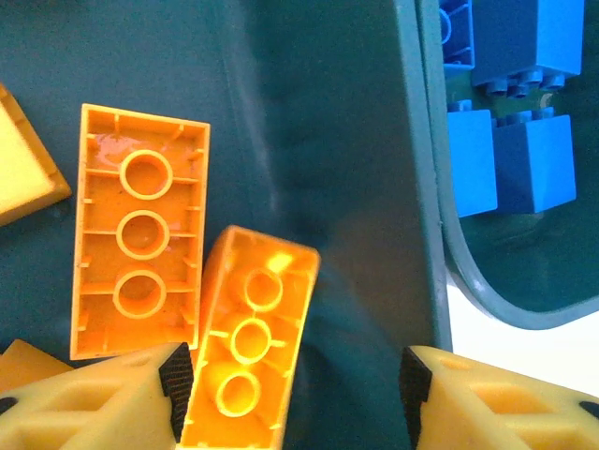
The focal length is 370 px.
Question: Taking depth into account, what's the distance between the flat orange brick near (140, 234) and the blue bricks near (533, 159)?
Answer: 153mm.

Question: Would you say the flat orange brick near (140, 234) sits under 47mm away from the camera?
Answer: No.

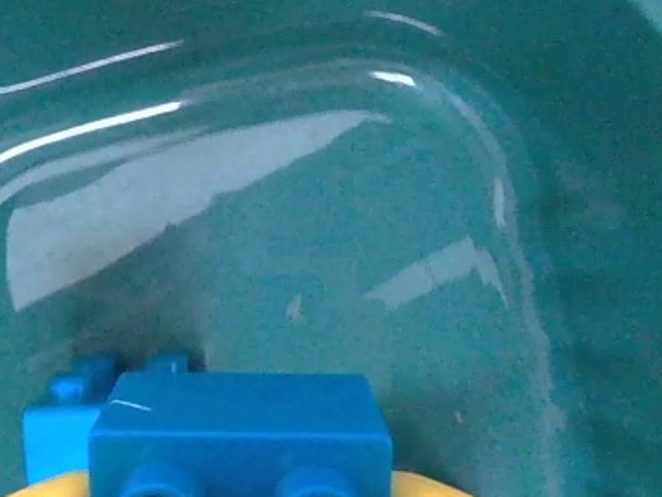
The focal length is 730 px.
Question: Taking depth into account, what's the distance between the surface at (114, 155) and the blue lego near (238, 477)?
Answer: 103mm.

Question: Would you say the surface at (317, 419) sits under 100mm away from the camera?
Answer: Yes.

